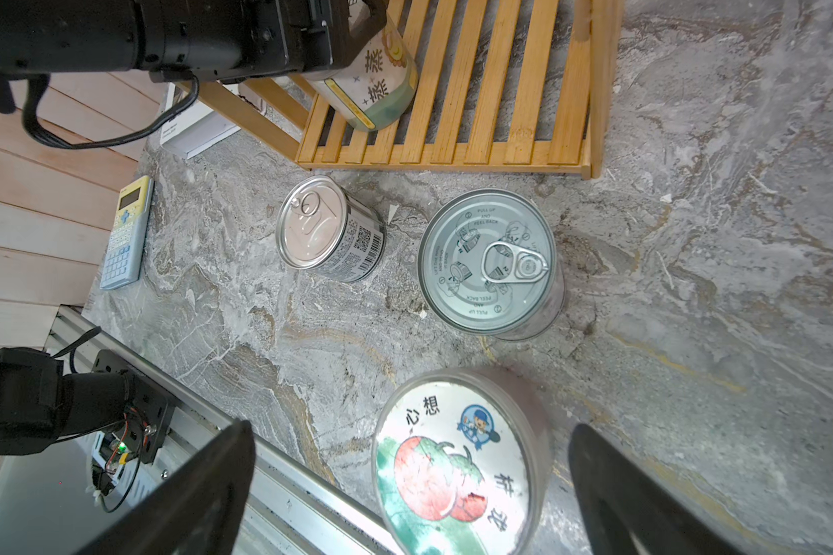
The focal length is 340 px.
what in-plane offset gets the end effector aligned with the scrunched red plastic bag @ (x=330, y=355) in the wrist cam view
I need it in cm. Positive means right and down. not found
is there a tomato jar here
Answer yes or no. yes
